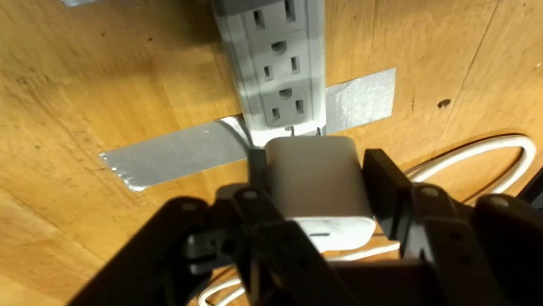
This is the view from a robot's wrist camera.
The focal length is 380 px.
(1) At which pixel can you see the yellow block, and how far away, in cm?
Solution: I can't spot any yellow block.
